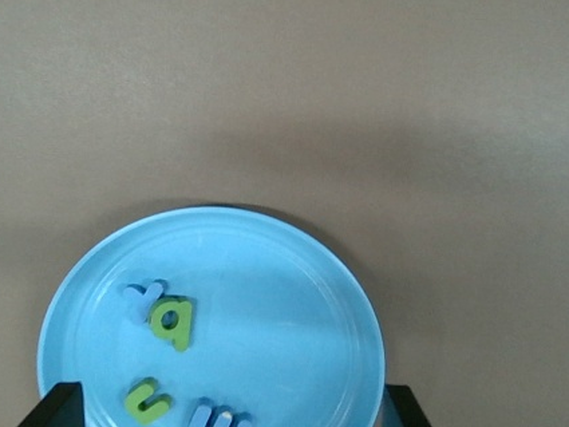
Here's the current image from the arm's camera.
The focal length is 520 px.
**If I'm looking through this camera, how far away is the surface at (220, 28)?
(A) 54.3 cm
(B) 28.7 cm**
(B)

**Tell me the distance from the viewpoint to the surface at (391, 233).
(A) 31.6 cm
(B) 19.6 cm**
(A)

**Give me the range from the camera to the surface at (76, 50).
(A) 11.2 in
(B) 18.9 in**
(A)

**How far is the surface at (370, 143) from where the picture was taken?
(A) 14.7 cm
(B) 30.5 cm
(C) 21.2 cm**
(B)

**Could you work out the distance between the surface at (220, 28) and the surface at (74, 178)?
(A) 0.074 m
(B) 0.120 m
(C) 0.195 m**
(B)

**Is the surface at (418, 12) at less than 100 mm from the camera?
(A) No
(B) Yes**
(A)

